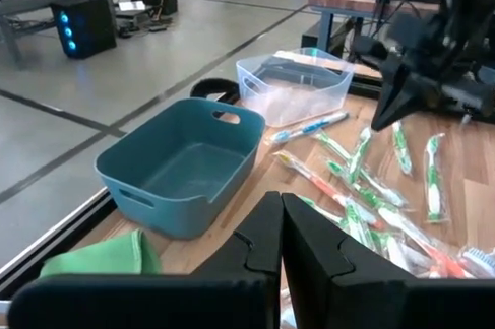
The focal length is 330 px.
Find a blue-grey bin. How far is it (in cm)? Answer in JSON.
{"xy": [173, 170], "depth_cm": 48.3}
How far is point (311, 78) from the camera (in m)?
0.712
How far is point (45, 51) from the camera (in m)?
3.347
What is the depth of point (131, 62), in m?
3.156
